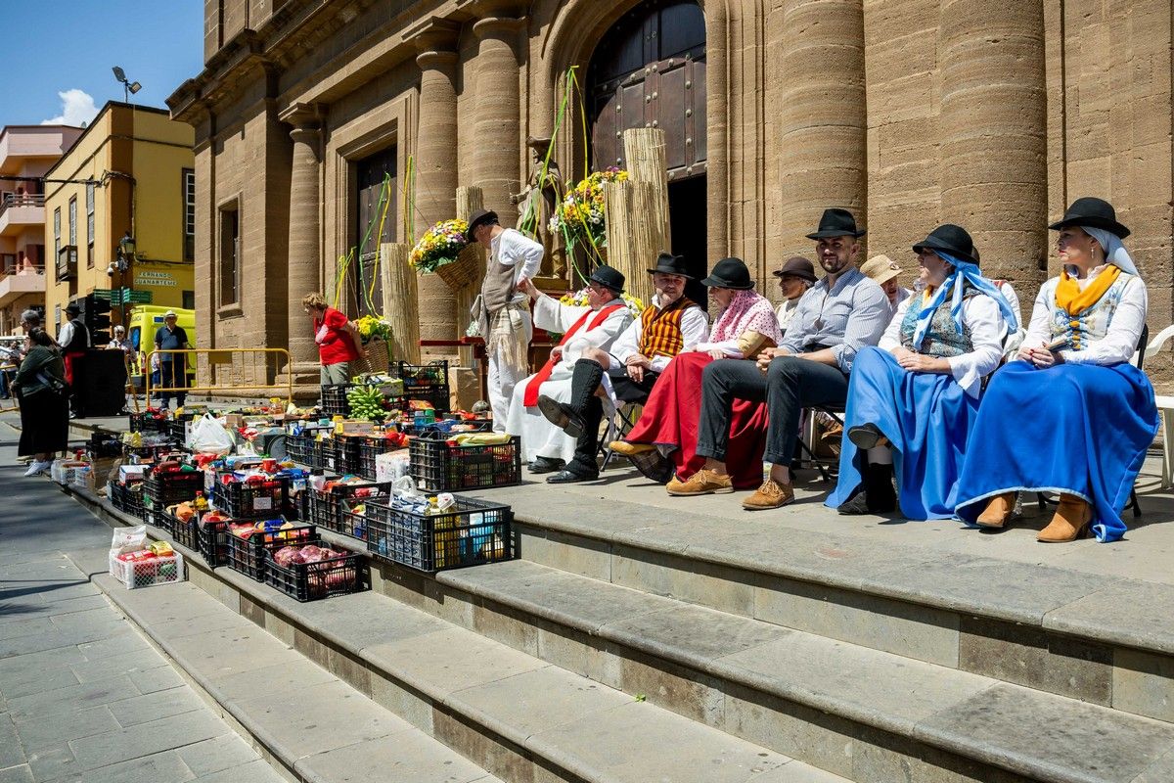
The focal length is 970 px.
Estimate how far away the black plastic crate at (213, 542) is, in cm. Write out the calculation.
Endpoints: (213, 517), (212, 567)
True size ≈ 32.2 cm
Apparent size = √((213 − 212)² + (567 − 517)²) = 50 px
Distance = focal length × true size ÷ apparent size = 970 × 32.2 ÷ 50 = 624.7 cm
